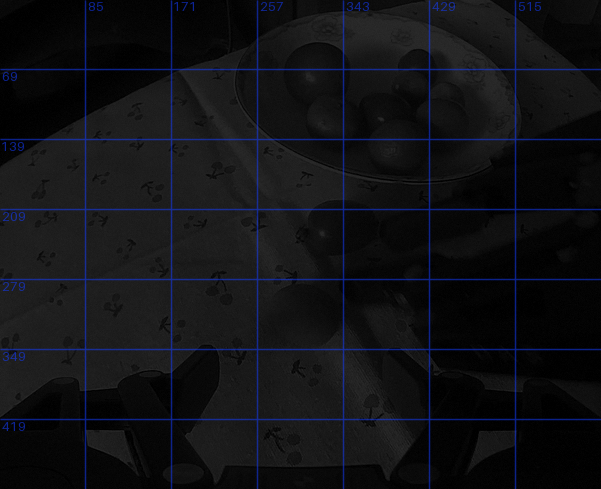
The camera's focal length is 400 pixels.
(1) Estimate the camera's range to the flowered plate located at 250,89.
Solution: 0.235 m
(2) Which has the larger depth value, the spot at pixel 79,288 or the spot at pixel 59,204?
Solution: The spot at pixel 59,204
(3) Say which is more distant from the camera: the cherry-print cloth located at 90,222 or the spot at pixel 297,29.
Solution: The spot at pixel 297,29
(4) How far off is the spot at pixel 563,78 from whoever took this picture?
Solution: 0.297 m
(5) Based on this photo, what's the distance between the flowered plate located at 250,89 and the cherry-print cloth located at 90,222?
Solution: 0.129 m
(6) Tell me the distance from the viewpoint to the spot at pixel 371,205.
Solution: 0.220 m
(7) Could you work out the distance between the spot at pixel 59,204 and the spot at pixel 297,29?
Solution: 0.214 m
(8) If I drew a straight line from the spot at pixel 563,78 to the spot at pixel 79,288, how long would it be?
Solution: 0.432 m
